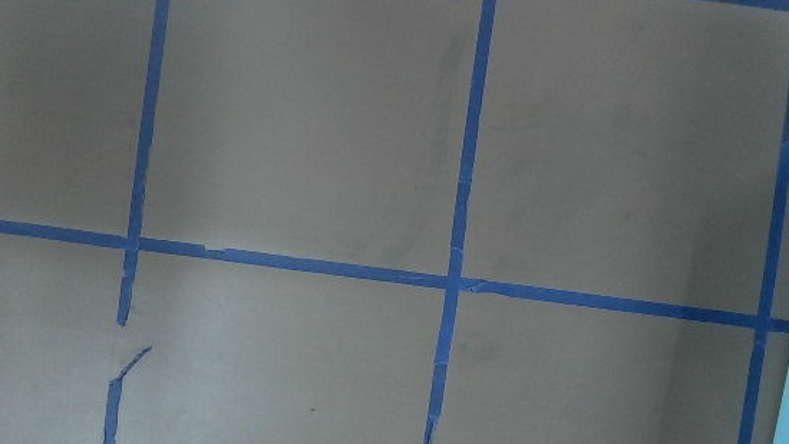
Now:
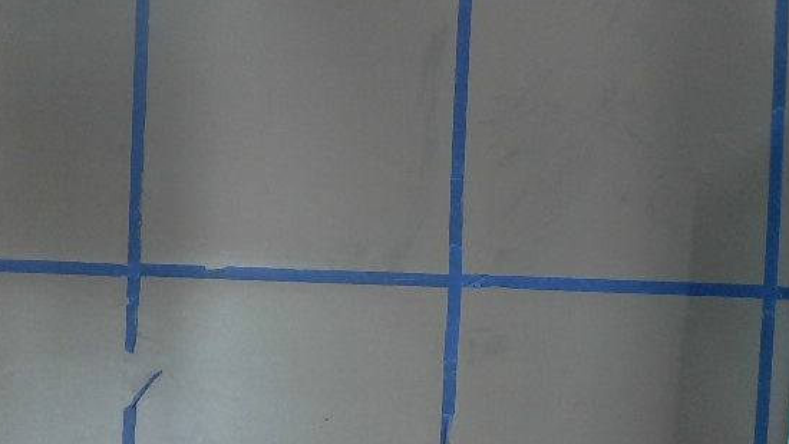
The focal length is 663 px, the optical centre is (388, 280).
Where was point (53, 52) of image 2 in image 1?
[71, 17]
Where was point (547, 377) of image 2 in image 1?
[535, 387]
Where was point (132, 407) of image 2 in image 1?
[119, 380]
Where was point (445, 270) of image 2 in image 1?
[444, 272]
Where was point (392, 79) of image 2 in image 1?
[408, 77]
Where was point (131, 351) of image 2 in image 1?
[122, 324]
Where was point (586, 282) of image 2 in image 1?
[582, 296]
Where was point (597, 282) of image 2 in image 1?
[593, 297]
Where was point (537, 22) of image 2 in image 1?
[558, 34]
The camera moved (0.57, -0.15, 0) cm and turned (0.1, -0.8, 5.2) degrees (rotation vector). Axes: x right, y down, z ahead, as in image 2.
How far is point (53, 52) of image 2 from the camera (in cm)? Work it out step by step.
In image 1: (71, 17)
Lens distortion: small
Without the rotation = (71, 17) rotated by (-0.1, 0.8, -5.2) degrees = (60, 49)
Shift in x = 60 - 53 = 7 px, too small to triangulate
Estimated depth ≈ 50.7 cm
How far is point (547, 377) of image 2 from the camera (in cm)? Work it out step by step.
In image 1: (535, 387)
Lens distortion: small
Without the rotation = (535, 387) rotated by (-0.1, 0.8, -5.2) degrees = (554, 374)
Shift in x = 554 - 547 = 7 px, too small to triangulate
Estimated depth ≈ 50.9 cm
